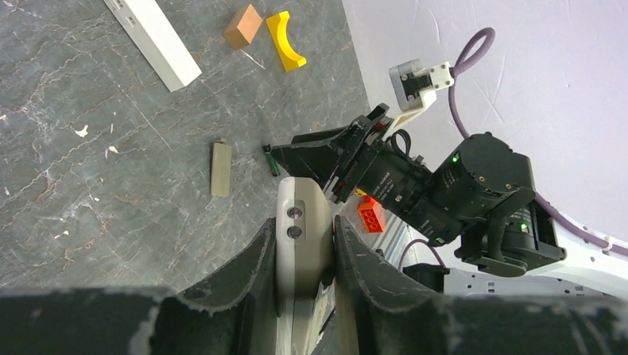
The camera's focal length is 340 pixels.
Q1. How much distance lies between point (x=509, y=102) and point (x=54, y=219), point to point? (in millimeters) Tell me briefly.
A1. Best guess: 744 mm.

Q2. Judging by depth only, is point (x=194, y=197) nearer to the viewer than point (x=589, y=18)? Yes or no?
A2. yes

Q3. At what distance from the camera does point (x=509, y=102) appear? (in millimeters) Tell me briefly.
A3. I'd estimate 681 mm.

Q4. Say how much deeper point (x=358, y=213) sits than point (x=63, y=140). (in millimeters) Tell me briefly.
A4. It's 401 mm deeper.

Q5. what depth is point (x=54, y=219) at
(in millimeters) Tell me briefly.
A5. That's 234 mm.

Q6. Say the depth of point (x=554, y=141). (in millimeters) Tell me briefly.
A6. That's 671 mm.

